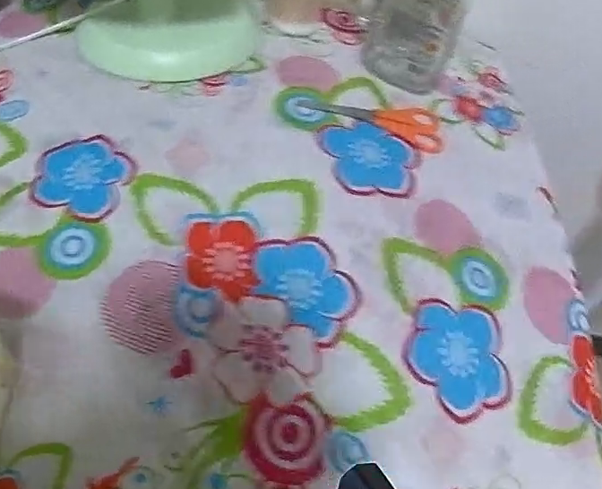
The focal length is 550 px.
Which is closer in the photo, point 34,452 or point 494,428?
point 34,452

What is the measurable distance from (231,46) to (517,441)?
392 millimetres

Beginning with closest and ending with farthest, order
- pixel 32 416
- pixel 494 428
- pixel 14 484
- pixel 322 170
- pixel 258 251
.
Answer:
pixel 14 484, pixel 32 416, pixel 494 428, pixel 258 251, pixel 322 170

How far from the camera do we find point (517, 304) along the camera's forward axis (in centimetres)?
38.5

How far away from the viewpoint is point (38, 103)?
417mm

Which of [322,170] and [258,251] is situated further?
[322,170]

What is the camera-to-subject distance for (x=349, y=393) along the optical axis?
318mm

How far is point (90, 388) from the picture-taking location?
287mm

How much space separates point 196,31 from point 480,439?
0.401 meters

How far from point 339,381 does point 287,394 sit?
0.034 m

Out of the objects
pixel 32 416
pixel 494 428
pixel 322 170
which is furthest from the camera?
pixel 322 170

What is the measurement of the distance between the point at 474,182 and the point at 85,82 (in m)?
0.338

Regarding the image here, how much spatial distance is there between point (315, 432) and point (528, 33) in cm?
54.6

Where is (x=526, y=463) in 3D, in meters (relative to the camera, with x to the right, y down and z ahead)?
(0.152, 0.130, 0.314)

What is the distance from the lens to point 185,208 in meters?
0.375

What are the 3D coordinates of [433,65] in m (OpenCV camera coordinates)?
(0.125, -0.160, 0.471)

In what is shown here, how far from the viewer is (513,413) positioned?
332 millimetres

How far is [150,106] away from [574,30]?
51.6cm

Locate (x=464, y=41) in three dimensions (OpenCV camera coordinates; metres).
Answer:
(0.200, -0.234, 0.594)

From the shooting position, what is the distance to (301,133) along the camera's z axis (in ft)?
1.443

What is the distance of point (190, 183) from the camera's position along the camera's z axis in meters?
0.389

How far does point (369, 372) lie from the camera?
0.328 metres

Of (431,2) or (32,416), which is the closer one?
(32,416)
